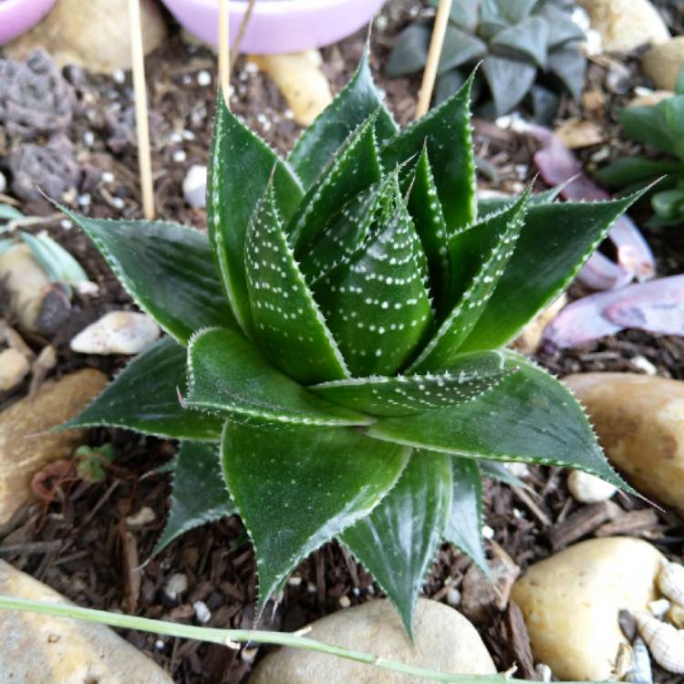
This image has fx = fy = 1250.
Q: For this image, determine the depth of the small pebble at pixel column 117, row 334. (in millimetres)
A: About 373 mm
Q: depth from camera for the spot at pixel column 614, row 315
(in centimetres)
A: About 40.9 cm
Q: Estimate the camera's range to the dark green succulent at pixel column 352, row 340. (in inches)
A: About 10.6 in
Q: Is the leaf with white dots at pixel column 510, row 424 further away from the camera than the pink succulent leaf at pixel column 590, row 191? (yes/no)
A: No
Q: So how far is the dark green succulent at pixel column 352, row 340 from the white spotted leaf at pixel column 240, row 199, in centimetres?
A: About 4.7 cm
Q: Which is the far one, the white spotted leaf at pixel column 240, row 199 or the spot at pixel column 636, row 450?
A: The spot at pixel column 636, row 450
